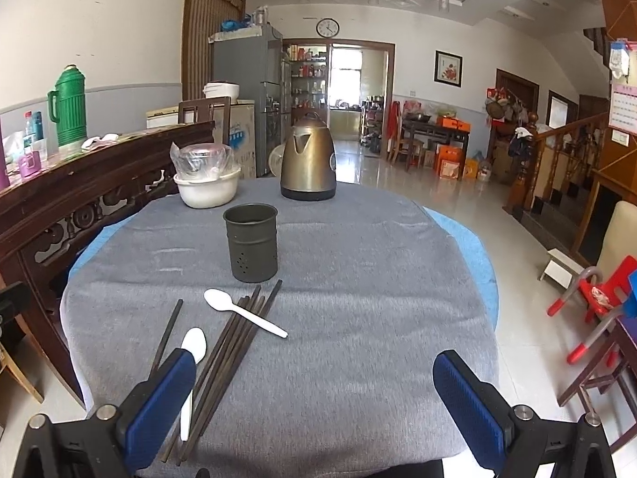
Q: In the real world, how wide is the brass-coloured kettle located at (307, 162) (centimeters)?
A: 15 cm
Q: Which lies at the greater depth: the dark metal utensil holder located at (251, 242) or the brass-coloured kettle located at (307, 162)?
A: the brass-coloured kettle
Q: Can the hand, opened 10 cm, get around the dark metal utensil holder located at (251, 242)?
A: yes
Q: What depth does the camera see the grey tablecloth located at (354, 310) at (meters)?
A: 0.39 m
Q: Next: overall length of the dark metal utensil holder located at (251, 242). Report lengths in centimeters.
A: 12 cm
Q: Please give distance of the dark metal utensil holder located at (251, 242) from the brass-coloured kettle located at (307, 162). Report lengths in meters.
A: 0.39 m
